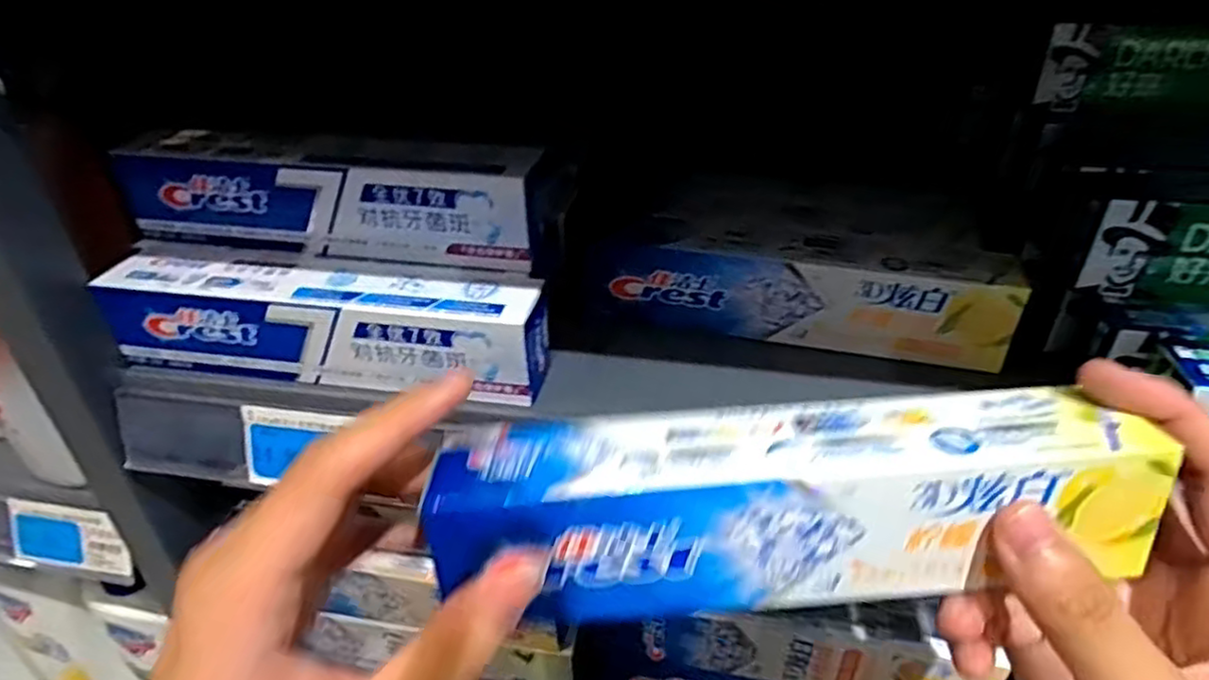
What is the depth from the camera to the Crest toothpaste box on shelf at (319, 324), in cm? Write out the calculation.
Edges: (89, 290), (547, 342)
Physical span across the line of sight ≈ 22.4 cm
Span in pixels = √((547 − 89)² + (342 − 290)²) = 461 px
Focal length ≈ 680 px
Distance = focal length × physical span / span in pixels = 680 × 22.4 / 461 = 33.0 cm
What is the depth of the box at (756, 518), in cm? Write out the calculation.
Edges: (421, 532), (1177, 479)
Physical span across the line of sight ≈ 23.7 cm
Span in pixels = √((1177 − 421)² + (532 − 479)²) = 758 px
Distance = focal length × physical span / span in pixels = 680 × 23.7 / 758 = 21.3 cm
